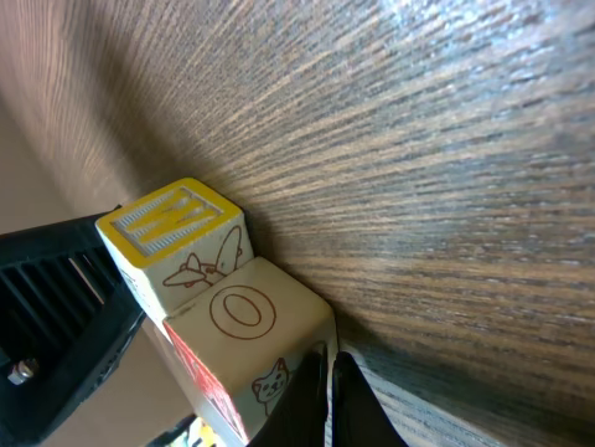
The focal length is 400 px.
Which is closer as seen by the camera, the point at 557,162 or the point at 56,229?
the point at 557,162

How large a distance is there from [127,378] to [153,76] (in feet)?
1.902

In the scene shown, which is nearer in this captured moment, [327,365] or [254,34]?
[254,34]

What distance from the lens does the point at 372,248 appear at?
7.1 cm

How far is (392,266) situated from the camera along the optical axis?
69mm

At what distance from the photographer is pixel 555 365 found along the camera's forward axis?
51mm

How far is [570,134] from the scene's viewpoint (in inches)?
1.45

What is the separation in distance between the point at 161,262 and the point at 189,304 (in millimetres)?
14

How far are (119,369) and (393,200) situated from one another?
617mm

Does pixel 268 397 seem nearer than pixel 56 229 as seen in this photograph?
Yes

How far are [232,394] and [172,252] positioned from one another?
34mm

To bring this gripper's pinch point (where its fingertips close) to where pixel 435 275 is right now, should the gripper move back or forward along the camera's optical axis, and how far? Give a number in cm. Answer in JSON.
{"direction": "back", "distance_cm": 3.3}

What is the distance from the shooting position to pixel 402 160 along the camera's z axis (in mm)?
55

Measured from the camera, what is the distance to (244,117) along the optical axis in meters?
0.083

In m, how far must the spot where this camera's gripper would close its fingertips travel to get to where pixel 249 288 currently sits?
0.027

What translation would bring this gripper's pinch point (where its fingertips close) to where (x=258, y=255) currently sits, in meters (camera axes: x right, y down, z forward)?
(-0.018, -0.026, 0.018)

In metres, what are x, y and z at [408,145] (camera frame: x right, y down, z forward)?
(0.015, -0.010, 0.053)

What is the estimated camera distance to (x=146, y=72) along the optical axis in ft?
0.363

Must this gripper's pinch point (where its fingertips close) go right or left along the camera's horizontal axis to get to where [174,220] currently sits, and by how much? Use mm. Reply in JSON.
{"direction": "left", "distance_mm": 38}

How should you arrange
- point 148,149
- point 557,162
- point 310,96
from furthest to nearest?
1. point 148,149
2. point 310,96
3. point 557,162

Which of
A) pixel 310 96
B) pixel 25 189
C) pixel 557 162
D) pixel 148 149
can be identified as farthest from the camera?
pixel 25 189

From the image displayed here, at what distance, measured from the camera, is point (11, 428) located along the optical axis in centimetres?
11.8

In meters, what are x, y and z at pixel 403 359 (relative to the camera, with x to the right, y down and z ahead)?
(0.022, 0.028, 0.081)

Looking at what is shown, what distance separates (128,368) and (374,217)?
61.2 centimetres

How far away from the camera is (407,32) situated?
0.045m

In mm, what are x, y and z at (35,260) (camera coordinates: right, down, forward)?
(-78, 11, 126)

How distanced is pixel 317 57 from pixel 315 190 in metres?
0.025
